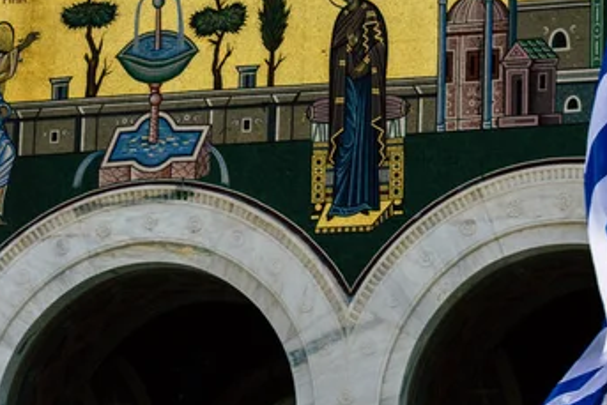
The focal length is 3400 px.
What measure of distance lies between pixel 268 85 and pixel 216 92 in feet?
1.51

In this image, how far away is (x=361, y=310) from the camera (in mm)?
27821

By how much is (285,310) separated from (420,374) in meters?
1.22

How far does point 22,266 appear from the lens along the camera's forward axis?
28779 millimetres

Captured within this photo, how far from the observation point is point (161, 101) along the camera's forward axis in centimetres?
2867

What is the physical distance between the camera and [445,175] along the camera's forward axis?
2780 centimetres

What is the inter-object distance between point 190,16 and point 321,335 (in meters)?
2.98

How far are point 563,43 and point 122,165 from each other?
3.90 m

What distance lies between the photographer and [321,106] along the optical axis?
2823 cm

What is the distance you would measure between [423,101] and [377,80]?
1.43 ft

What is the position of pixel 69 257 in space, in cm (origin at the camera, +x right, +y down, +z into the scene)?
(-196, 46, 2866)

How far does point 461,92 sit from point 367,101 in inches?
31.7

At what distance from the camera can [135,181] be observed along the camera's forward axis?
2860 cm

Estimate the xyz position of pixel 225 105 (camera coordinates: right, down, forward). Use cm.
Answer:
(-65, -81, 2847)

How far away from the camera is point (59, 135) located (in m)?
28.9

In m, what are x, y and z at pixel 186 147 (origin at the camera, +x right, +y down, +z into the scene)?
(-0.98, -0.46, 28.51)

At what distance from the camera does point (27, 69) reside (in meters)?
29.1

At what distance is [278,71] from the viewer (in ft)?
93.1
